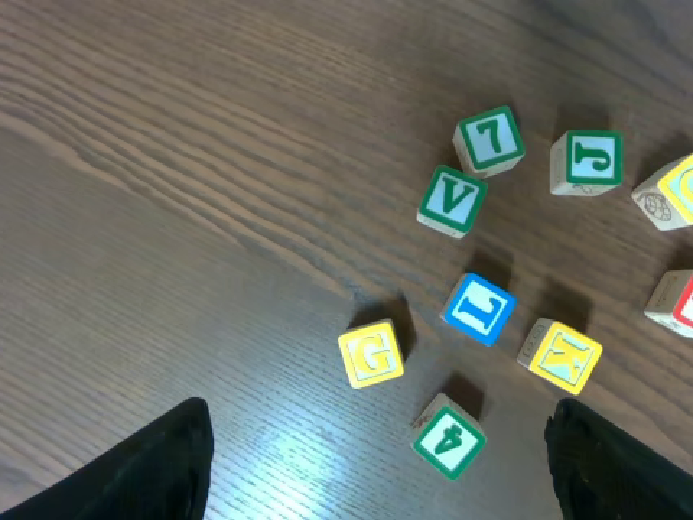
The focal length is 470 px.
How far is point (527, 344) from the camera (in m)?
0.272
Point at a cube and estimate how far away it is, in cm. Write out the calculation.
Position in the image: (485, 137)
Edge pixels: (457, 155), (518, 133)
Size in the image = √((518 − 457)² + (155 − 133)²) = 65 px
Real size ≈ 3.5 cm
Depth = focal length × real size ÷ size in the image = 470 × 3.5 ÷ 65 = 25.3 cm
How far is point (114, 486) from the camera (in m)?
0.063
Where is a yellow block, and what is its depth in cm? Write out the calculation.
Position in the image: (370, 353)
Edge pixels: (363, 327), (379, 381)
Size in the image = √((379 − 363)² + (381 − 327)²) = 56 px
Real size ≈ 3.0 cm
Depth = focal length × real size ÷ size in the image = 470 × 3.0 ÷ 56 = 25.2 cm
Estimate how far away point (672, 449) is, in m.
0.271
